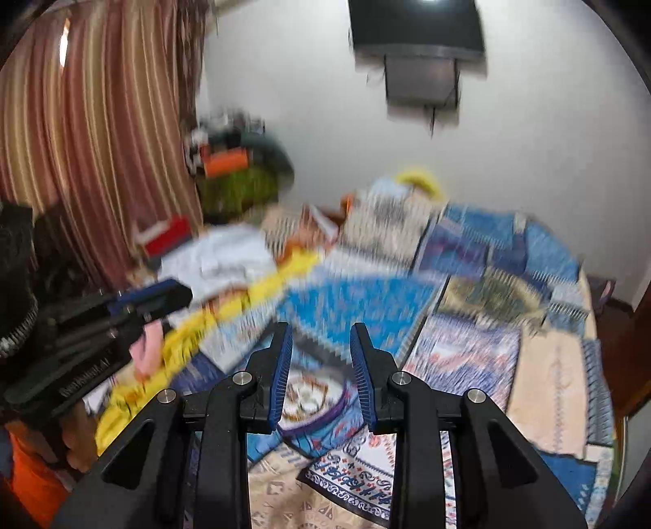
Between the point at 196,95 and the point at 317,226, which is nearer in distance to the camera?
the point at 317,226

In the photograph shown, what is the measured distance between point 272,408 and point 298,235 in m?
1.018

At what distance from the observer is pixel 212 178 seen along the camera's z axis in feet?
4.894

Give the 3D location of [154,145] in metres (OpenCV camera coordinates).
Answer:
(-1.150, -0.879, 1.348)

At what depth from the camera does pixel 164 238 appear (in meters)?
1.047

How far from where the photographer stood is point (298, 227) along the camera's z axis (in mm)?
1100

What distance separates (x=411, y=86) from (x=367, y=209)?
3.009ft

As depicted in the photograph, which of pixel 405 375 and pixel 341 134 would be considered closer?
pixel 405 375

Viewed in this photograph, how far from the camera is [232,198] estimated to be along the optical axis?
59.89 inches

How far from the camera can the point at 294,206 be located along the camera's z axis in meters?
1.914

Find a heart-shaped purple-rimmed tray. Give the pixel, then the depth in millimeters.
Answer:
(330, 411), 250 millimeters

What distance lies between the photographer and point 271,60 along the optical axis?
4.241 feet

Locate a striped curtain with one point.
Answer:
(102, 143)

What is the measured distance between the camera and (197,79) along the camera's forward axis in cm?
149.3

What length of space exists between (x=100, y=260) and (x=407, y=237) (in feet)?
5.628

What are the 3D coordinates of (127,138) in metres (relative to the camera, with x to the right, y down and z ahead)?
(-1.301, -0.899, 1.184)

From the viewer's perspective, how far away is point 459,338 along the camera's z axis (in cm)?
33.0

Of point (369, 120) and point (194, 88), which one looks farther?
point (194, 88)

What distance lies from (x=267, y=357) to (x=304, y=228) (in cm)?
102.1
